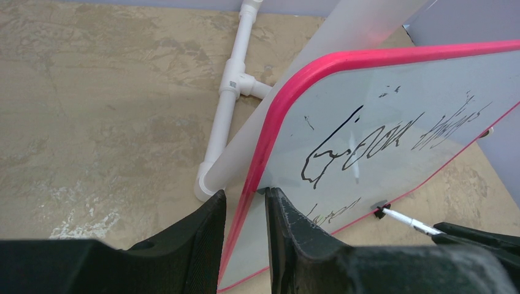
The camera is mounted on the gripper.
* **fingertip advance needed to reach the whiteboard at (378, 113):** 32mm.
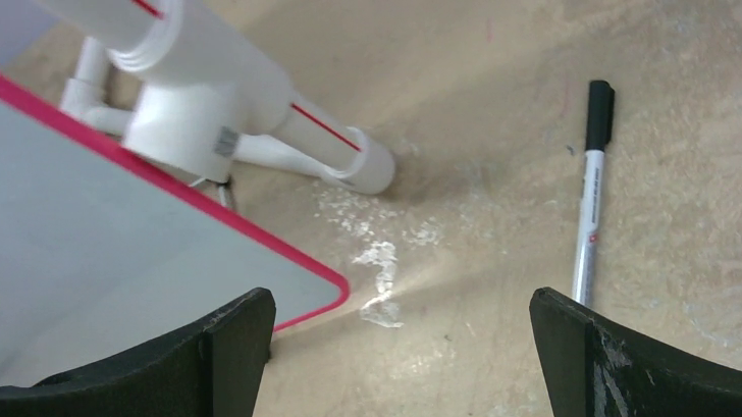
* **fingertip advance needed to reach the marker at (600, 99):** 149mm.
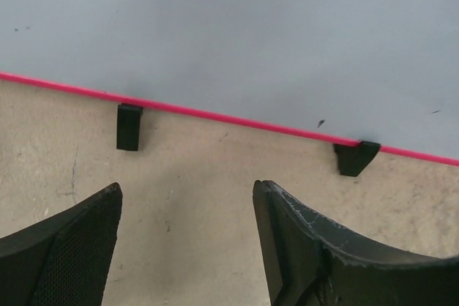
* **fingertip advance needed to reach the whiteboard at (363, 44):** 59mm.
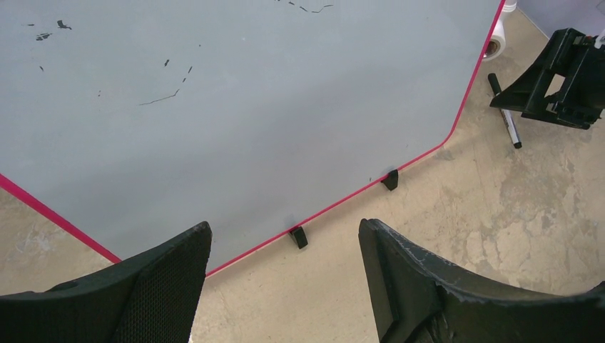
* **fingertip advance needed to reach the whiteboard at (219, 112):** 102mm.
